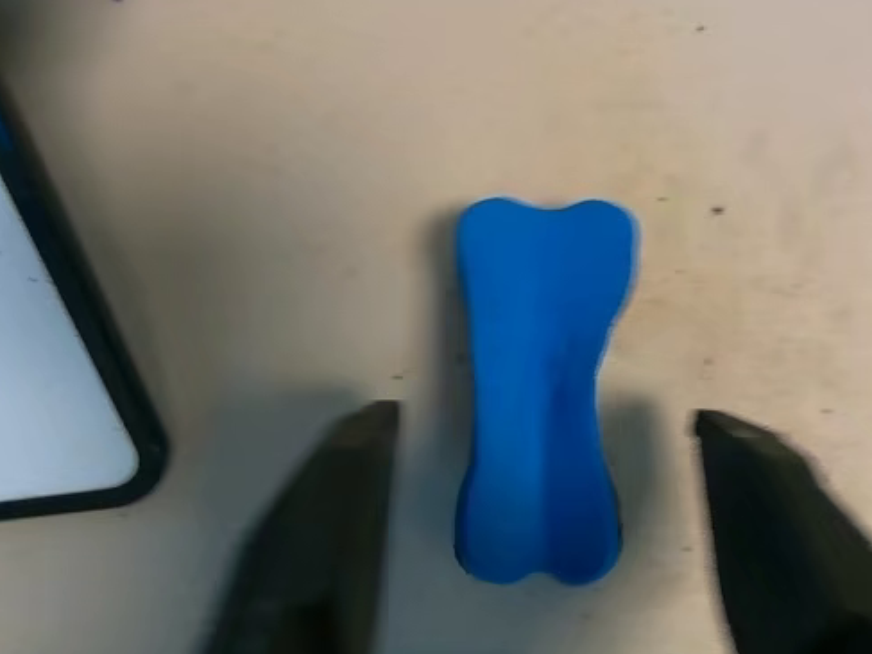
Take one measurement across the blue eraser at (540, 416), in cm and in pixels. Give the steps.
Physical size ≈ 6.7 cm
Edges: (535, 573), (548, 208)
Apparent size = √((548 − 535)² + (573 − 208)²) = 365 px
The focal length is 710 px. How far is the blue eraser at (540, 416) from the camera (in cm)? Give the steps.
Distance from the camera = focal length × physical size ÷ apparent size = 710 × 6.7 ÷ 365 = 13.0 cm
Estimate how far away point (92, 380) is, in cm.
12.8
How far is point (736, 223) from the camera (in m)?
0.139
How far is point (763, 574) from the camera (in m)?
0.094
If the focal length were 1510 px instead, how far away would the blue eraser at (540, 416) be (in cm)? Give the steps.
Distance from the camera = focal length × physical size ÷ apparent size = 1510 × 6.7 ÷ 365 = 27.7 cm
